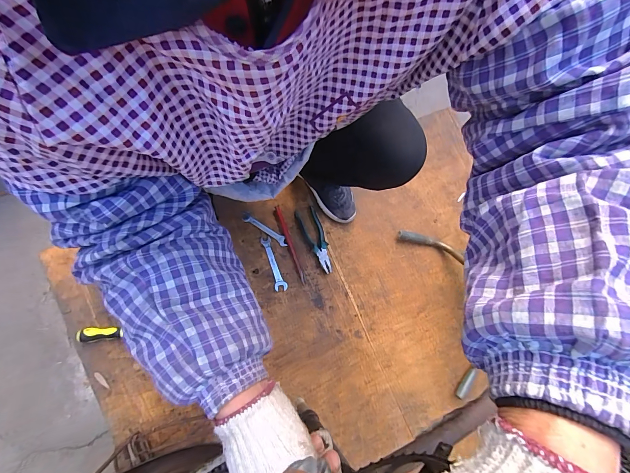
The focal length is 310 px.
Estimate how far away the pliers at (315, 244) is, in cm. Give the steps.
Edges: (298, 211), (325, 273)
Real size across the view ≈ 19.2 cm
Apparent size = sqrt((325 - 298)^2 + (273 - 211)^2) = 68 px
Distance = focal length * real size / apparent size = 310 * 19.2 / 68 = 87.5 cm
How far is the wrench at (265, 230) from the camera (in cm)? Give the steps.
Edges: (243, 215), (287, 244)
Real size across the view ≈ 14.9 cm
Apparent size = sqrt((287 - 243)^2 + (244 - 215)^2) = 53 px
Distance = focal length * real size / apparent size = 310 * 14.9 / 53 = 87.2 cm
